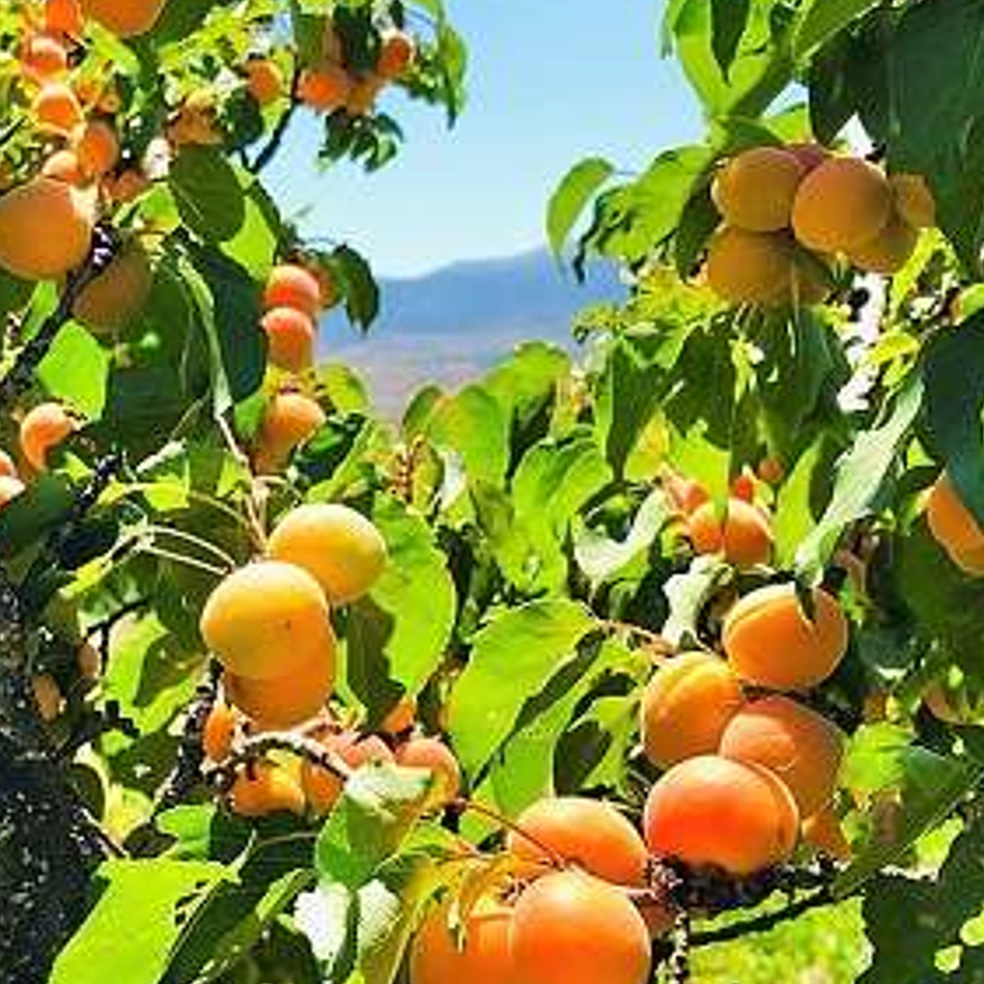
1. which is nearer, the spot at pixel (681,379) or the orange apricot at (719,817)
The orange apricot at (719,817).
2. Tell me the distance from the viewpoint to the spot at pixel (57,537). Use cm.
99.0 cm.
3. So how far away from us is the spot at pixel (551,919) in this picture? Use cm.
78.1 cm.
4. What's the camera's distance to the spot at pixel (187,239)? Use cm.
112.4 cm.
